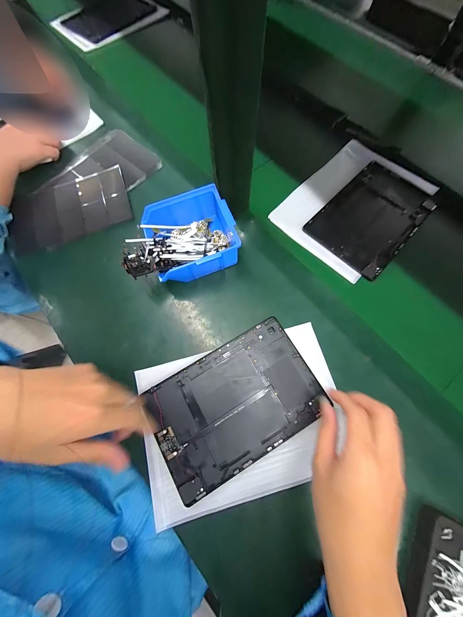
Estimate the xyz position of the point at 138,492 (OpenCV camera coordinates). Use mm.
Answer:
(-134, 267, 314)

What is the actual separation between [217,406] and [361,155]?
1.855 ft

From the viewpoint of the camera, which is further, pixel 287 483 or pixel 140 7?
pixel 140 7

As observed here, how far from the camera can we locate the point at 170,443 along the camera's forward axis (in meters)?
0.300

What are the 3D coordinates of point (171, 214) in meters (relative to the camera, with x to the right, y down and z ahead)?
(-0.102, -0.160, 0.368)

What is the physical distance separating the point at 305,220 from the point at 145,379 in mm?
389

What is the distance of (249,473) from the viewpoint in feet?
0.942

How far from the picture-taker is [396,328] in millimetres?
331

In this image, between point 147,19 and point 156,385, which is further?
point 147,19

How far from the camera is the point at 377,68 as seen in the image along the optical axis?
60.3 cm

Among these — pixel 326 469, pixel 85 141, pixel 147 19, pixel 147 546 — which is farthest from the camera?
pixel 147 19

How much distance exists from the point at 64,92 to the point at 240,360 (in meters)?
0.691

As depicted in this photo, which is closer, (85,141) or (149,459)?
(149,459)

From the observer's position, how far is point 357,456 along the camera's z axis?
0.199 meters

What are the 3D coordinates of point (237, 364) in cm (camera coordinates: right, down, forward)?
(0.9, 8.5, 33.0)

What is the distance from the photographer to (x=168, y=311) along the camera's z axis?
0.361m

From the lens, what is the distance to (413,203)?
16.60 inches

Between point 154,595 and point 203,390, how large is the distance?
218 millimetres

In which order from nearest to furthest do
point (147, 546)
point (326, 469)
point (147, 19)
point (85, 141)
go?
point (326, 469), point (147, 546), point (85, 141), point (147, 19)

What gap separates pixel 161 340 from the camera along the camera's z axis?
348mm

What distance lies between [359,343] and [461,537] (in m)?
0.237

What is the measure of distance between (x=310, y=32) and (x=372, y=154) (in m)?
0.509

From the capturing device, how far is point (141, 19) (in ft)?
2.022
